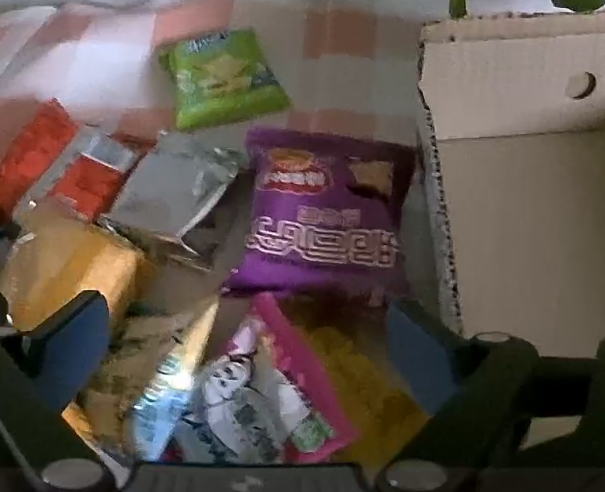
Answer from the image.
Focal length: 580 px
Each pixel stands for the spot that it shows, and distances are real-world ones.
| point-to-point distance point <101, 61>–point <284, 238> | 8.6 in |
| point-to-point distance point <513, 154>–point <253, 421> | 7.6 in |
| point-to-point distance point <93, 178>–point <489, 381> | 10.4 in |
